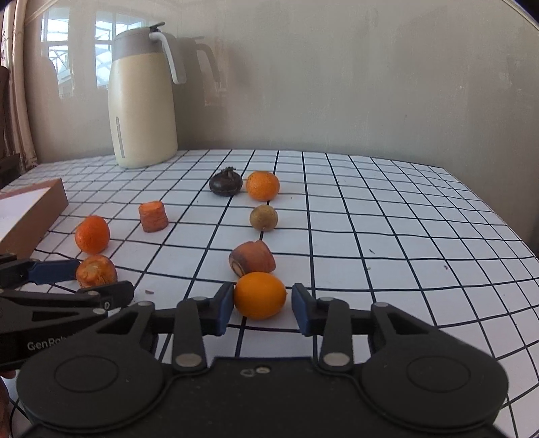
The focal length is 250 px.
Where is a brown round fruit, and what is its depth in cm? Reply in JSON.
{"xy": [263, 218], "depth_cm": 24.0}
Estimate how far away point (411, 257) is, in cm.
21.4
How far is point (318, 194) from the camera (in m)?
0.33
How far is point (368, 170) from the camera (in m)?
0.41
